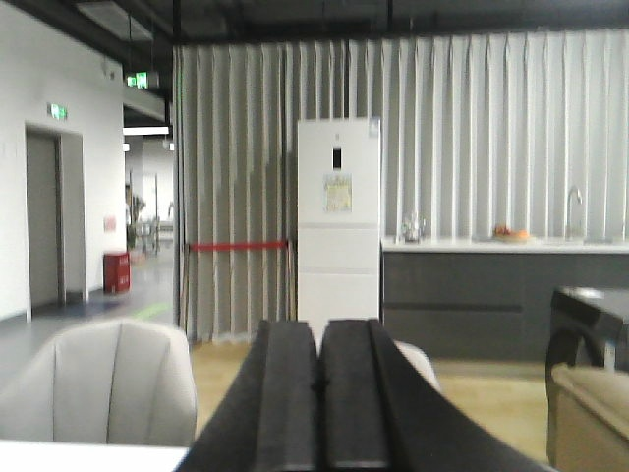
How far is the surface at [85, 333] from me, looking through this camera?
About 4 ft
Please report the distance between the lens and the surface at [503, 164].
About 12 ft
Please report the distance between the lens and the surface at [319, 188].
About 11 ft
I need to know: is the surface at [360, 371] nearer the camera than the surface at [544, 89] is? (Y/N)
Y
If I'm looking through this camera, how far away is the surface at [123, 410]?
About 4 ft
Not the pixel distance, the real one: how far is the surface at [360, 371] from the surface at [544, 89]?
About 13 ft
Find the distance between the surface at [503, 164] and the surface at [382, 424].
About 13 ft
